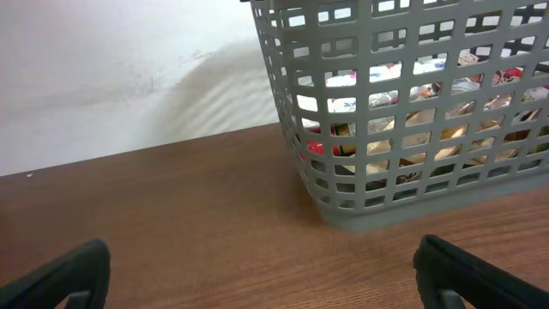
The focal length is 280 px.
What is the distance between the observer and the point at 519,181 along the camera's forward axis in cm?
32.0

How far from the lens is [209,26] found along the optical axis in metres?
0.518

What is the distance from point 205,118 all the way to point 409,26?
479 mm

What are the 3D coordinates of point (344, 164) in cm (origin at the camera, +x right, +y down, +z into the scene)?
(6.4, 0.9, 25.8)

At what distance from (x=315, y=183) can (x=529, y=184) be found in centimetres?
26.3

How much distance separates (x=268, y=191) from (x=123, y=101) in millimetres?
367

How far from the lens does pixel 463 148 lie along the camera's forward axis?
264 mm

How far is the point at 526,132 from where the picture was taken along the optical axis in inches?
10.89

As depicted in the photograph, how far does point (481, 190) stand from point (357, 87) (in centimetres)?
22.5

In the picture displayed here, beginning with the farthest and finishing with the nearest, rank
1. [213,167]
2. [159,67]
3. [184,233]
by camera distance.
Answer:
1. [159,67]
2. [213,167]
3. [184,233]

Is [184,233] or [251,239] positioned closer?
[251,239]

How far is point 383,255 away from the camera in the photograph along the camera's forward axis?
291 millimetres

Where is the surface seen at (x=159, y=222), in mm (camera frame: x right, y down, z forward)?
(-161, 94, 388)

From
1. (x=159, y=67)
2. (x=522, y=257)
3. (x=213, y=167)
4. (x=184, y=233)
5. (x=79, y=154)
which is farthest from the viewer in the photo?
(x=79, y=154)

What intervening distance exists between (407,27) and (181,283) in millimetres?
313

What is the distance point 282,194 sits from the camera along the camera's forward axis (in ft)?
1.323

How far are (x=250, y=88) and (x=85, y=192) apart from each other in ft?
1.188

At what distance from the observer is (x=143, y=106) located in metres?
0.569

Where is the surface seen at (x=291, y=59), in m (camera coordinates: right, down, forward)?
(0.012, -0.074, 0.216)

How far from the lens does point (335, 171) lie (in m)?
0.272

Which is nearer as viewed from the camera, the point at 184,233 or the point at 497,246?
the point at 497,246

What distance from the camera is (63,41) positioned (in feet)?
1.620
